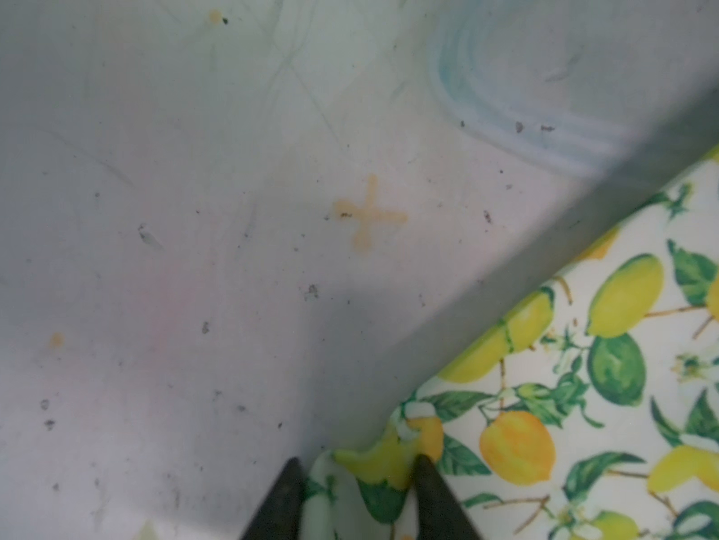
* **the point at (77, 80) distance from viewpoint:** 106 mm
* **the point at (13, 123) depth:** 106 mm
* **depth reading for the point at (434, 380):** 88 mm
* **Distance (the point at (77, 80), the point at (13, 123)):** 26 mm
* **the point at (360, 62) z-depth:** 104 mm
* **distance the point at (360, 62) to the point at (434, 380):** 99 mm
* **the point at (396, 231) z distance from camera:** 100 mm
